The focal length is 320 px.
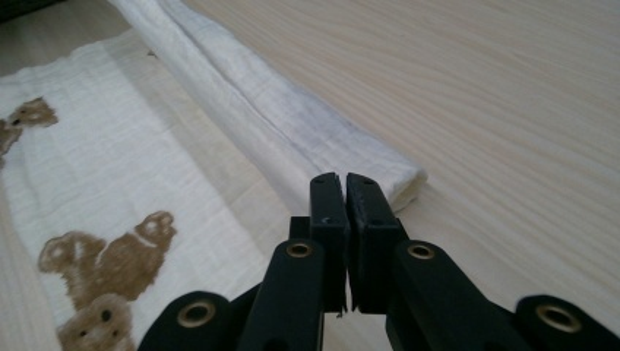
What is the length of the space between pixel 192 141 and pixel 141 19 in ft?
0.360

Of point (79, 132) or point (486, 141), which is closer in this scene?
point (486, 141)

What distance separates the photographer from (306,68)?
0.816ft

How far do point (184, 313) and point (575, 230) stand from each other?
18.8 cm

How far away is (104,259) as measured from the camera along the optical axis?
0.537 ft

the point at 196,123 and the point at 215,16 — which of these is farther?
the point at 215,16

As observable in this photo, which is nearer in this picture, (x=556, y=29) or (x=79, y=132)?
(x=79, y=132)

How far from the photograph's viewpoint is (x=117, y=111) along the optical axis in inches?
9.07

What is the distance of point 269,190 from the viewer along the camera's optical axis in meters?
0.184

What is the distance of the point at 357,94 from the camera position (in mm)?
228

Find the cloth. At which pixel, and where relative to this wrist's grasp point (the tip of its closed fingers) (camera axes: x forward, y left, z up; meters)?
(242, 94), offset (0.093, 0.053, 0.059)

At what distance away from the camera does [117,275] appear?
0.520 ft

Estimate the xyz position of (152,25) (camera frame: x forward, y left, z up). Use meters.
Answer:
(0.230, 0.114, 0.109)

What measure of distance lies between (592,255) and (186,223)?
0.674 feet

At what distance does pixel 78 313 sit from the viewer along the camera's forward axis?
0.149 m

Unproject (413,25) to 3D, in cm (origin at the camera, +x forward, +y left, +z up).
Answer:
(27.6, -9.0, 13.1)

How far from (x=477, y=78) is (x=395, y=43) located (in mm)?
71

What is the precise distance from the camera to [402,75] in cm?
23.8
